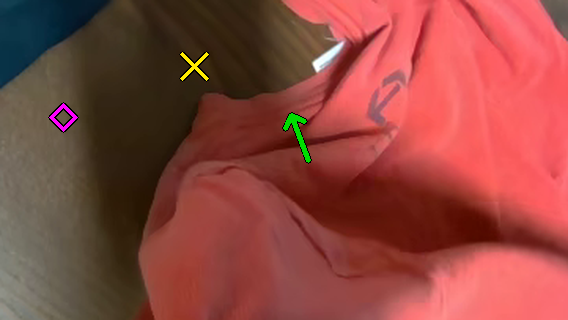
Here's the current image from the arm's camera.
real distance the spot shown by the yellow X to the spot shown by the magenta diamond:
85 mm
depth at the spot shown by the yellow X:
311 mm
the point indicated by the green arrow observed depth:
325 mm
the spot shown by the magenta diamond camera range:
270 mm
